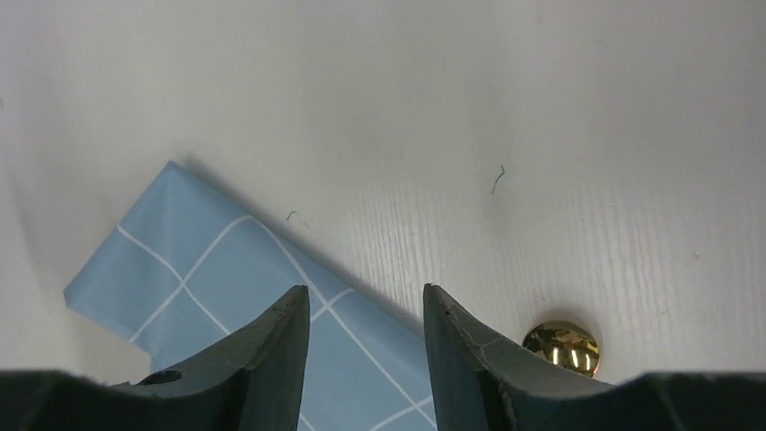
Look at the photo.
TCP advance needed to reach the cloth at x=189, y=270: 10.1 cm.
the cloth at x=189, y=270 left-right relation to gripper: Left.
